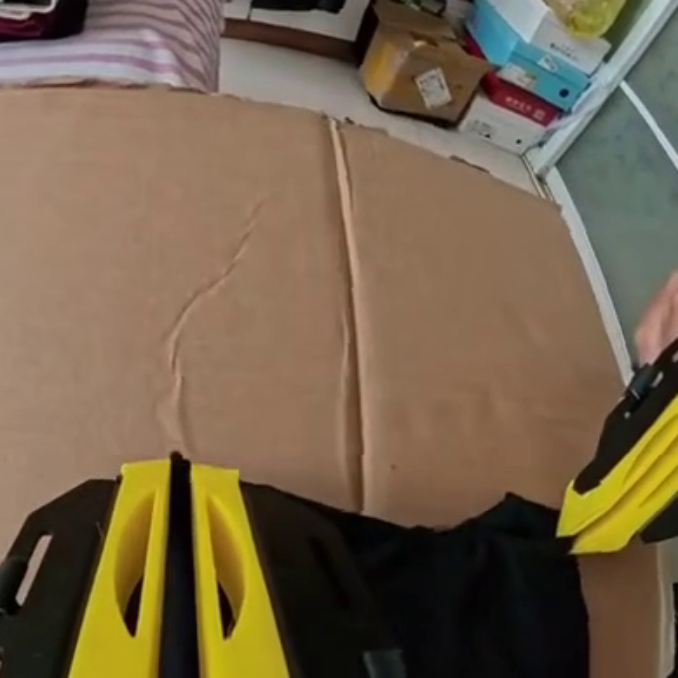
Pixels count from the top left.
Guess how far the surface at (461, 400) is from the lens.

0.377 meters

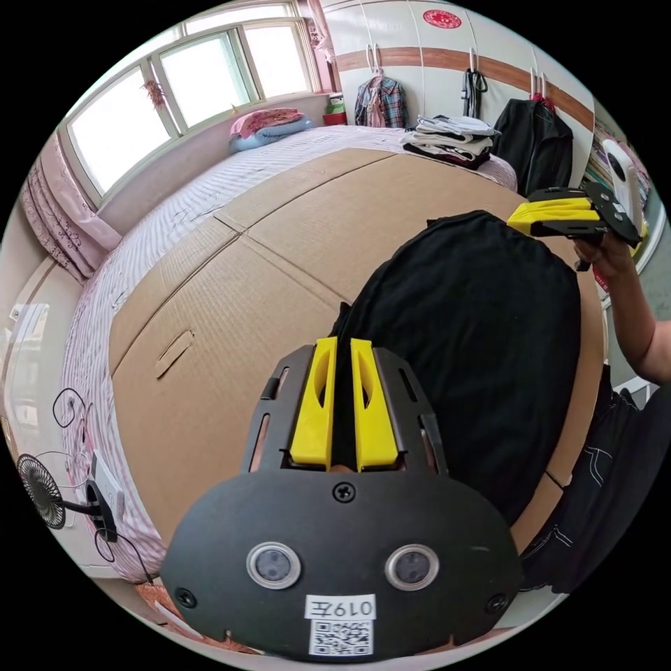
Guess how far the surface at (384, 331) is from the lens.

0.262 meters

